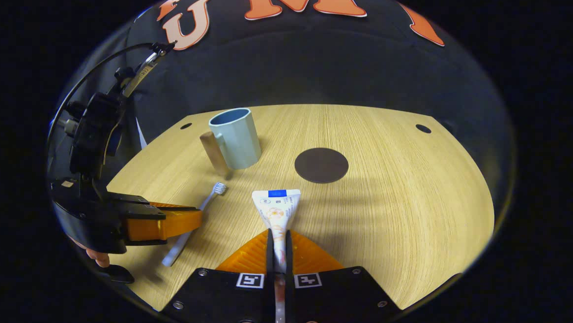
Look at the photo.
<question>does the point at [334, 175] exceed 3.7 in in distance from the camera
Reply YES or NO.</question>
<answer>YES</answer>
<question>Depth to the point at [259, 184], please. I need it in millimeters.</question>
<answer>Estimated at 227 mm.</answer>
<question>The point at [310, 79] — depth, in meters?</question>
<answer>Maybe 0.416 m.</answer>
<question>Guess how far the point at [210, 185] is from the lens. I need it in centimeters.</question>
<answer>23.7 cm from the camera.</answer>
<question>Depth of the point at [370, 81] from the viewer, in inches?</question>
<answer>That's 14.3 in.</answer>
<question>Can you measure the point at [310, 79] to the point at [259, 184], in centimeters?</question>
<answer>Somewhere around 39.1 cm.</answer>
